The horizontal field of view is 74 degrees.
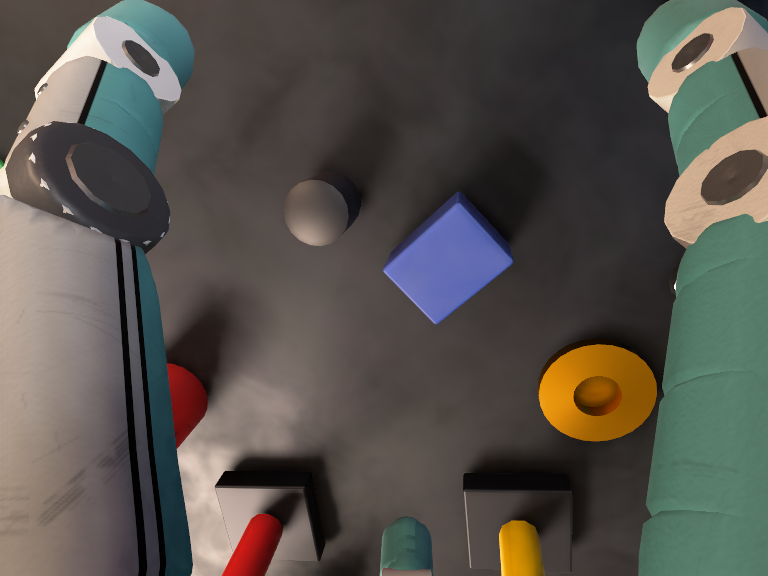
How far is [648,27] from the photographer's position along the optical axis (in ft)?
0.315

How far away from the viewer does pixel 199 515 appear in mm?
410

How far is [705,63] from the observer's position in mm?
76

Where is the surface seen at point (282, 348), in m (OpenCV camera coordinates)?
(-0.068, 0.041, 0.344)

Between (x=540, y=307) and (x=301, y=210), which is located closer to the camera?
(x=301, y=210)

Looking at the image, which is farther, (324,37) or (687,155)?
(324,37)

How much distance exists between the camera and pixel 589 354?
30.2cm

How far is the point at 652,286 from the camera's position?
29.1cm

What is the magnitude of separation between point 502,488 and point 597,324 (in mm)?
125

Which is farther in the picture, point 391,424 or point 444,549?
point 444,549

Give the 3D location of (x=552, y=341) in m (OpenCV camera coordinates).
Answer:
(0.103, 0.033, 0.312)

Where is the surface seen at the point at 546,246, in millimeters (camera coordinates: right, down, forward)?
(93, -24, 293)

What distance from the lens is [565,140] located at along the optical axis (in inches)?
10.71

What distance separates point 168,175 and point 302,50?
113 mm

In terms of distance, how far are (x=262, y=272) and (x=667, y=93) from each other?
0.276 metres

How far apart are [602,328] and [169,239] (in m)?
0.275

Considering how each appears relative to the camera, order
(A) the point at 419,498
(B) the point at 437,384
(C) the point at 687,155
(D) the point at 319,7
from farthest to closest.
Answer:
(A) the point at 419,498, (B) the point at 437,384, (D) the point at 319,7, (C) the point at 687,155

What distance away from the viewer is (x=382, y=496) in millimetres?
374

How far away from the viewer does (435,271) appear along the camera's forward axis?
0.273m

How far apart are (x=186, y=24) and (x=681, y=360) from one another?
309 millimetres

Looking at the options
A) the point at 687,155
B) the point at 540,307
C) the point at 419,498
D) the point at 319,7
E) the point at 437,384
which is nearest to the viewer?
the point at 687,155

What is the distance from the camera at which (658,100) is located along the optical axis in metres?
0.082

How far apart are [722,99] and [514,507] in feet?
1.055
